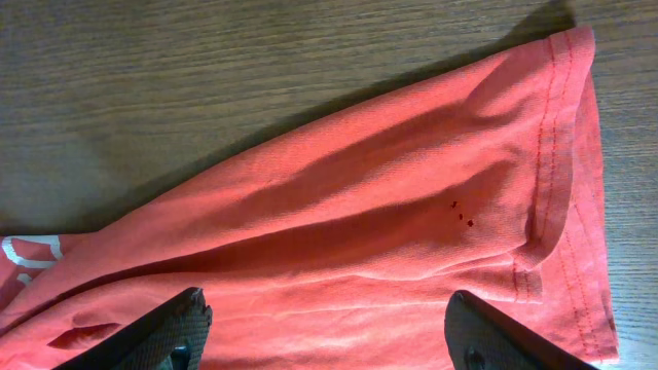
| camera proximity the spot at pixel (31, 249) vs the spot at pixel (299, 230) | The spot at pixel (299, 230) |
| the spot at pixel (334, 302) → the spot at pixel (187, 312) length | 0.142 m |
| the spot at pixel (299, 230) ↔ the spot at pixel (31, 249) distance | 0.196 m |
| the spot at pixel (87, 125) distance from lens | 0.203 m |
| distance from camera to the spot at pixel (334, 302) | 0.212 m |
